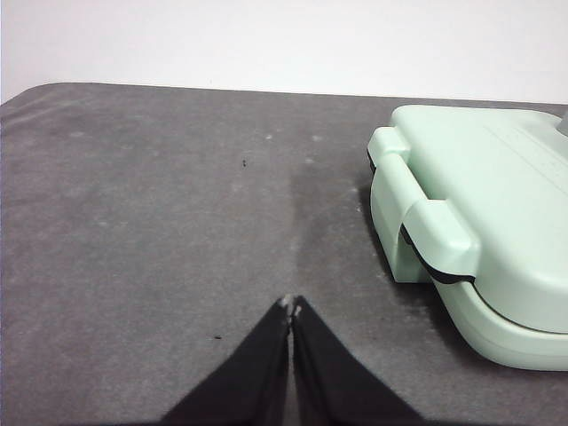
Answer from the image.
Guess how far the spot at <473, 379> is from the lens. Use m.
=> That's 0.239 meters.
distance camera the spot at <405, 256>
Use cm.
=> Approximately 28.3 centimeters.
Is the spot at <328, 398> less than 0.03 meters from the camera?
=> No
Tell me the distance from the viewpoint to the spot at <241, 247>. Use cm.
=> Around 33.0 centimeters.
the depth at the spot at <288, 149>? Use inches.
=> Approximately 19.6 inches.
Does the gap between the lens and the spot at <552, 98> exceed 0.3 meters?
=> Yes
